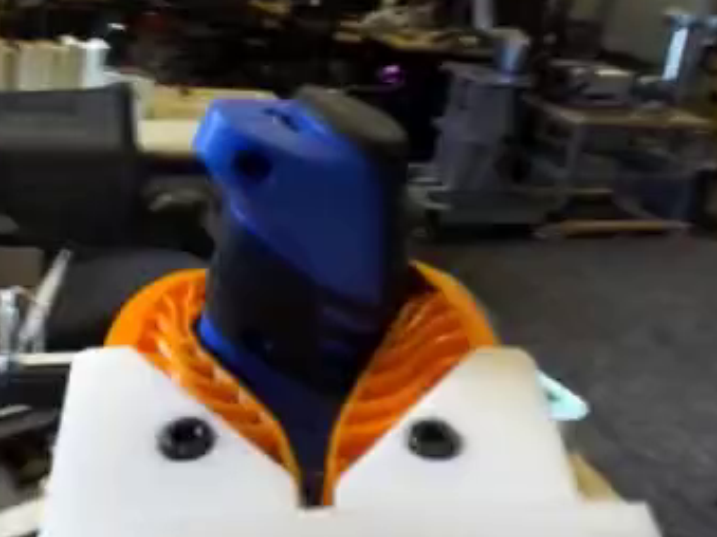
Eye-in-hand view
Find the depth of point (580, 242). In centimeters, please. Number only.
425
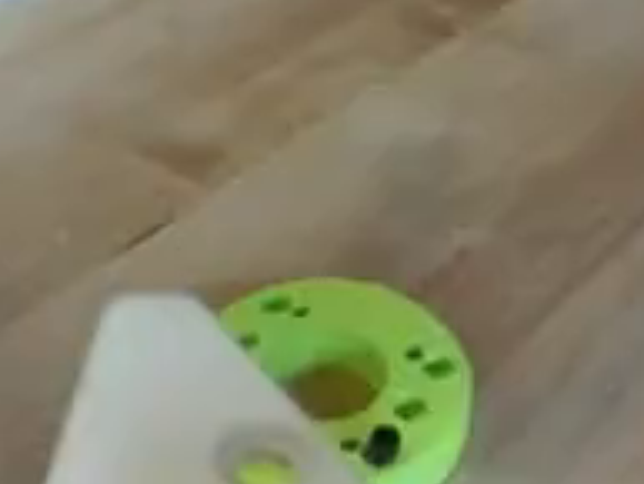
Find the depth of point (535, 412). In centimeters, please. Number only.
39
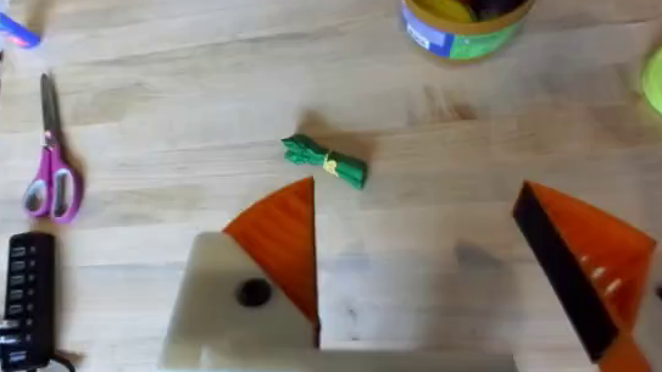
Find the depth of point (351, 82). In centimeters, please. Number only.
57
